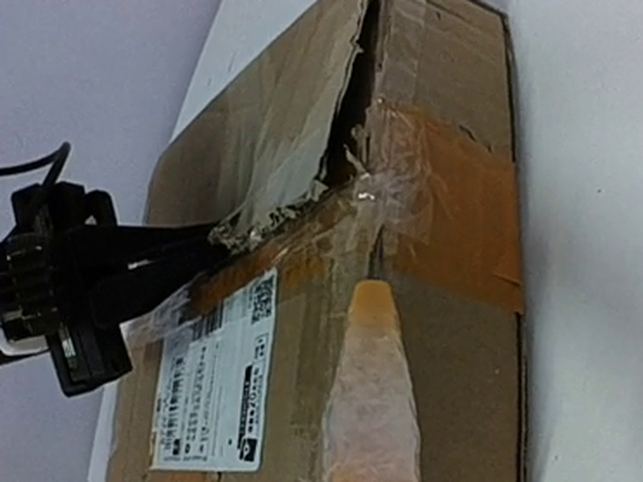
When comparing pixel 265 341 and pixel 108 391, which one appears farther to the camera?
pixel 108 391

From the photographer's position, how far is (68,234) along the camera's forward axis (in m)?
0.254

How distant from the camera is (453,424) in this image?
0.557 feet

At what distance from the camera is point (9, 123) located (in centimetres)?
65.0

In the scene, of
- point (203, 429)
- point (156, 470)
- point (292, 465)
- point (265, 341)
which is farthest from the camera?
point (156, 470)

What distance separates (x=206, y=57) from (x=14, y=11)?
0.259 m

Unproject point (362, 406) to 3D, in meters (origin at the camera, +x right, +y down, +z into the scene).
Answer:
(0.007, 0.030, 0.104)

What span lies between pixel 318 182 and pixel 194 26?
657 mm

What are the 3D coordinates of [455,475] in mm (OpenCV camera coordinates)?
(39, 70, 164)

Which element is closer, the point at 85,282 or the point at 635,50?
the point at 635,50

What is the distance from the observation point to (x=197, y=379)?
0.831ft

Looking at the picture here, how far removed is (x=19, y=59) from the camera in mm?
654

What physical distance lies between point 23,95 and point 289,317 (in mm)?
615

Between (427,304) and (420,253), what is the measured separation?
1.6 cm

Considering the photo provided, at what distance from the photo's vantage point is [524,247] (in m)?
0.212

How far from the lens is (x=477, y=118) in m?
0.215

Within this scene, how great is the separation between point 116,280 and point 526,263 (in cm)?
17.4

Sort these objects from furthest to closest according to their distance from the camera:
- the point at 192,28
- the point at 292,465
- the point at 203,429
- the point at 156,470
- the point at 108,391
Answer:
the point at 192,28
the point at 108,391
the point at 156,470
the point at 203,429
the point at 292,465

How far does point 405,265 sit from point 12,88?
25.70 inches

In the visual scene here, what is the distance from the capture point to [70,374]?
25.6cm

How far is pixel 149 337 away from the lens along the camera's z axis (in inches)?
12.61

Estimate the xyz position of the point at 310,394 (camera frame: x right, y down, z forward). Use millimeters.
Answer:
(-4, 48, 180)

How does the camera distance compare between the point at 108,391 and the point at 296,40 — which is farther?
the point at 108,391
